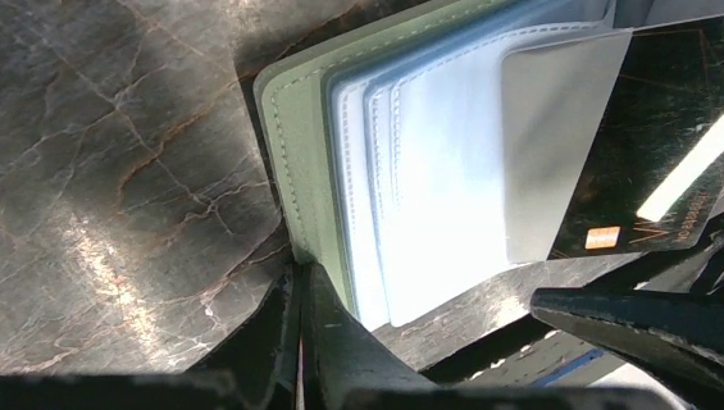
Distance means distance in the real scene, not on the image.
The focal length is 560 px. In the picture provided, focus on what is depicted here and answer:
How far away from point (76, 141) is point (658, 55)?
0.12m

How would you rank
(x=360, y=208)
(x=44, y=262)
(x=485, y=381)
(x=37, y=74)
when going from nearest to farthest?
1. (x=37, y=74)
2. (x=44, y=262)
3. (x=360, y=208)
4. (x=485, y=381)

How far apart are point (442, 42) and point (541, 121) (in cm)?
3.5

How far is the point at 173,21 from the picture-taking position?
0.291 feet

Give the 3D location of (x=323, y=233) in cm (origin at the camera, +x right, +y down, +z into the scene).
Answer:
(-1.0, 0.7, 13.7)

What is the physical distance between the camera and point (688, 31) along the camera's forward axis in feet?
0.38

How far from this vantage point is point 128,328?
0.13 meters

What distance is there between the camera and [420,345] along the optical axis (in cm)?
22.4

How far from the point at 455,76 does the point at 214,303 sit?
82 millimetres

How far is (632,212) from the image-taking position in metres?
0.16

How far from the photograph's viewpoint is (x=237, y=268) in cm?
13.8

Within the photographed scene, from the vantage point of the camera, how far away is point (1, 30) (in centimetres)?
7.6

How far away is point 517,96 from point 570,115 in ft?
0.05

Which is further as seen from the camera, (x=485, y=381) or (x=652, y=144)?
(x=485, y=381)

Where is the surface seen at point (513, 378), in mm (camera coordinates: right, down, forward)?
(80, 93, 305)

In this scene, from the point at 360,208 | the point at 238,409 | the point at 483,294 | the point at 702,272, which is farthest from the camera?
the point at 702,272

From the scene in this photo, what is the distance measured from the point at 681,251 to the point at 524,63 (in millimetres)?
236

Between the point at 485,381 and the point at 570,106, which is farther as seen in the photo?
the point at 485,381

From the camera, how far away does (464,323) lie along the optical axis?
9.01 inches

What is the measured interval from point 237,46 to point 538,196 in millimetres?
93

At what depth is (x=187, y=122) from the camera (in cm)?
10.3

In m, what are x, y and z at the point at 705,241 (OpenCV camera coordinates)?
(0.182, 0.019, 0.312)

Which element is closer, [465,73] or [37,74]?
[37,74]
